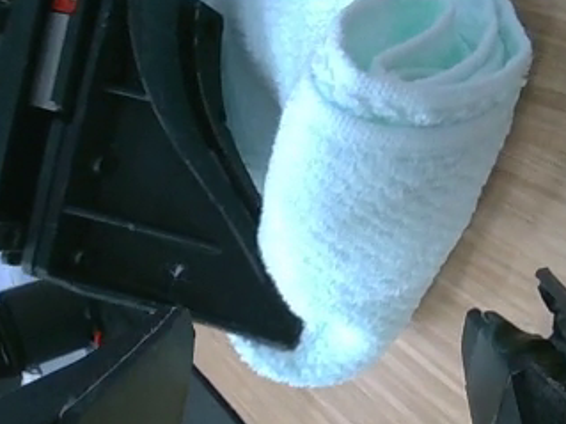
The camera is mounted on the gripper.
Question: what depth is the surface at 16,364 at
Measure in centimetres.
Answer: The depth is 49.4 cm.

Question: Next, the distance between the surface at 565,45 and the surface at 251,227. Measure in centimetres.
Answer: Around 10.2 cm, point to point.

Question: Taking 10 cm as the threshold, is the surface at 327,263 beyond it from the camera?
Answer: yes

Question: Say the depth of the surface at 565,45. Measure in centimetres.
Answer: Maybe 16.0 cm.

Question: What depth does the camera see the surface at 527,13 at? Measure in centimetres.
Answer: About 16.7 cm from the camera.

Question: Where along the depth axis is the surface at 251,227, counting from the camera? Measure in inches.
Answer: Maybe 8.3 in.

